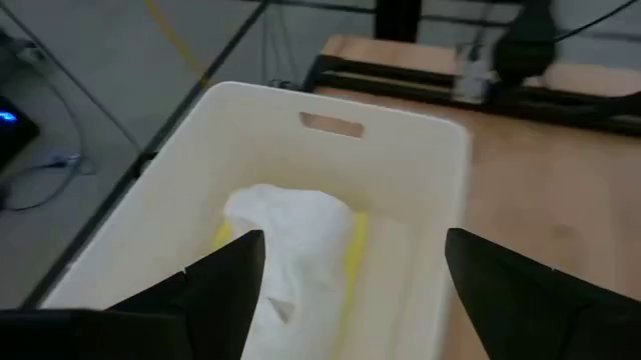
What's the depth to the point at <216, 136>? Reply in plain English.
The point at <216, 136> has a depth from the camera of 0.38 metres.
Relative to the point at <384, 248>, how far back does the point at <12, 201> sit? Reply in plain English.
The camera's distance to the point at <12, 201> is greater than its distance to the point at <384, 248> by 1.32 metres.
The point at <24, 260>: more than 3 metres from the lens or not? (Y/N)
N
The point at <187, 226> and the point at <93, 223>: how much farther off is the second one? Reply in plain English.
From the camera, the point at <93, 223> is more distant than the point at <187, 226> by 1.29 metres.
From this vantage point, how far off is the point at <87, 88>? Reply in plain English.
From the lens, the point at <87, 88> is about 2.26 metres away.
Measure how far the point at <187, 226> and the point at <24, 260> are from each other. Reply in plain English.
The Euclidean distance from the point at <187, 226> to the point at <24, 260> measures 1.80 metres.
